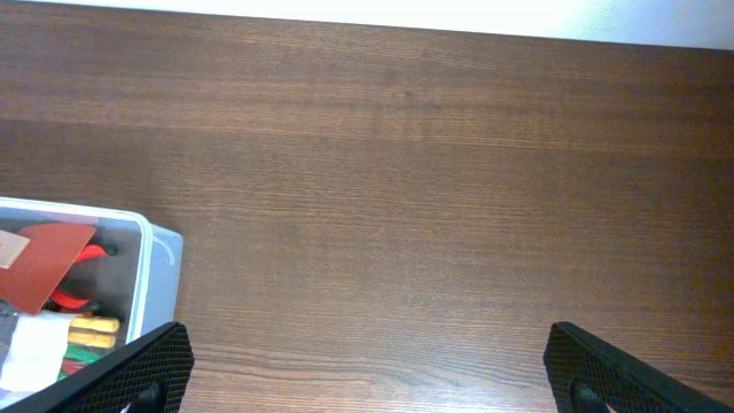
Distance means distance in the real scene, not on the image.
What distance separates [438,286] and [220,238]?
25.1 centimetres

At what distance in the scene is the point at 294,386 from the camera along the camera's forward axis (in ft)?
1.30

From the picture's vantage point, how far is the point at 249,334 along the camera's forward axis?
1.322ft

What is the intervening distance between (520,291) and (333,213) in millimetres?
232

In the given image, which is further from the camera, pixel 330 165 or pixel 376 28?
pixel 376 28

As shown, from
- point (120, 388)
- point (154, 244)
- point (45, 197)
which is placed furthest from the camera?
point (45, 197)

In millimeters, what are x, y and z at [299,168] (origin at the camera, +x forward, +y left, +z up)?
(434, 74, 43)

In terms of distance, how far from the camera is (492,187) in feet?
1.45

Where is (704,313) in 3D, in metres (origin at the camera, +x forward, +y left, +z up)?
(0.431, -0.398, -0.127)

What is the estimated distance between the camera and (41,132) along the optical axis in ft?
1.40

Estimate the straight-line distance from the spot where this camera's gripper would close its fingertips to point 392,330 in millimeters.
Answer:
334

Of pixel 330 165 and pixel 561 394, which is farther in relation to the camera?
pixel 330 165

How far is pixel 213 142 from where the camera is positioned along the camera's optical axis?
434mm

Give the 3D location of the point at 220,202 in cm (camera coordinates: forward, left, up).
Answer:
(42.4, 16.3, 0.3)

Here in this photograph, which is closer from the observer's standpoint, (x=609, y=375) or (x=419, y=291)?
(x=609, y=375)

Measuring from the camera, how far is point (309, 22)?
1.523ft

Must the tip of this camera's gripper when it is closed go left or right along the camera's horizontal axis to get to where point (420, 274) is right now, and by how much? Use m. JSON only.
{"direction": "right", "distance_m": 0.064}

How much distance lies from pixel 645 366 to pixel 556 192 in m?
0.42

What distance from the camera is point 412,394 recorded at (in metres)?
0.40

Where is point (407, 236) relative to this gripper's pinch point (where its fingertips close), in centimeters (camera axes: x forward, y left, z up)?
(33.3, -5.1, -0.1)

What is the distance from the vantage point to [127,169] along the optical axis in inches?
16.72

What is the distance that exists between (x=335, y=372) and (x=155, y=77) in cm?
40.2

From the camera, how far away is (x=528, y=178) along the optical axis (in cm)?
44.6

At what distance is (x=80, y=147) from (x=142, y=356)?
46.0 cm

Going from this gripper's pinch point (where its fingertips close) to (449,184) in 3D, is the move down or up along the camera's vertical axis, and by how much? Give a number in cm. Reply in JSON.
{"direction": "up", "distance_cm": 6.0}

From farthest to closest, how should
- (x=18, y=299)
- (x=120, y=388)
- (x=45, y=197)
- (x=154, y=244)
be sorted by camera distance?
(x=45, y=197) → (x=18, y=299) → (x=154, y=244) → (x=120, y=388)

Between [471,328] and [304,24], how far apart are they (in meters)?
0.42
